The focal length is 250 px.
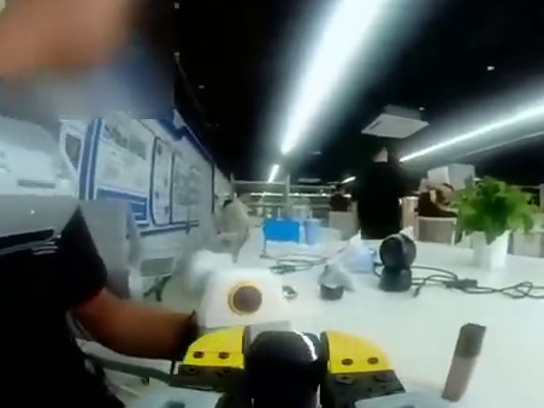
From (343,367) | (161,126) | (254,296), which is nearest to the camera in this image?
(343,367)

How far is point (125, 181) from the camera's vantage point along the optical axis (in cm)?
196.7

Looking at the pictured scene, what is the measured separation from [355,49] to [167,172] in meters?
2.607

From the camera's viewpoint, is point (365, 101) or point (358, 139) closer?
point (365, 101)

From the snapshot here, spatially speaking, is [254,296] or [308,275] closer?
[254,296]

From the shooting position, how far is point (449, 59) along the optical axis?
1958 millimetres

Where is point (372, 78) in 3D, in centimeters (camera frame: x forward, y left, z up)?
(272.1, -121.9, 157.7)

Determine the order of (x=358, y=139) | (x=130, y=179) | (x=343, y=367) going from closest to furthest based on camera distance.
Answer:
1. (x=343, y=367)
2. (x=130, y=179)
3. (x=358, y=139)

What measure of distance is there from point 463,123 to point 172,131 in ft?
14.609

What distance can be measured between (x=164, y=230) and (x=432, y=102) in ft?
13.175

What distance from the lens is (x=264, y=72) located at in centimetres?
282.5

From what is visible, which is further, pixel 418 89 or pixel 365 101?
pixel 365 101

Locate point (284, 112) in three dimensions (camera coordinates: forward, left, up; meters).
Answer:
(3.805, -0.180, 1.433)

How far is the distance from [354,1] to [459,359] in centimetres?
239.8

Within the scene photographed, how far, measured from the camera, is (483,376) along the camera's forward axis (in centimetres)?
15.9

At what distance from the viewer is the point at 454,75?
2.185 m

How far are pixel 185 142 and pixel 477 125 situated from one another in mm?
4678

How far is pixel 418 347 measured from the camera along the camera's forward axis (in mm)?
270

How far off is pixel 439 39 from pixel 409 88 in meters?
1.023

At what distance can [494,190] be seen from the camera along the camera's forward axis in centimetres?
58.1

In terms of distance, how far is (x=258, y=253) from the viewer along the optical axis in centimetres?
115.1

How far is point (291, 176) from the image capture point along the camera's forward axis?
5367mm

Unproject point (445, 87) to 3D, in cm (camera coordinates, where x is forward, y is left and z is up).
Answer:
(246.6, -220.2, 154.0)
